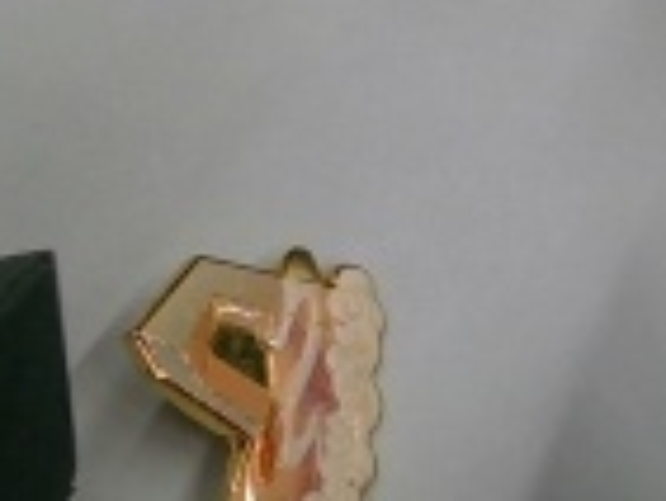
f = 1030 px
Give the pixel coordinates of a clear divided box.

Not in frame.

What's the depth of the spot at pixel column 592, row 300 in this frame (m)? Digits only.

0.136

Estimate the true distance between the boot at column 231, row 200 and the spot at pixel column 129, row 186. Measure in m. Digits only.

Boot not found.

